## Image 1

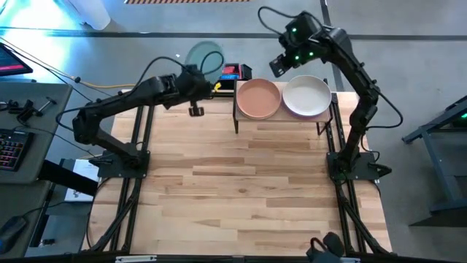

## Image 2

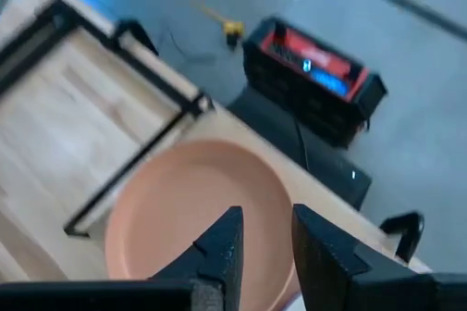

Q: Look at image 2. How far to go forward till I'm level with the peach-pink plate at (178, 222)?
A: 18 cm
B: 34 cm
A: A
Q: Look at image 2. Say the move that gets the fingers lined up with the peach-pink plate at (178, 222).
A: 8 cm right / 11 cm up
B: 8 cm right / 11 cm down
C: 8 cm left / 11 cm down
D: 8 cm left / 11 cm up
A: C
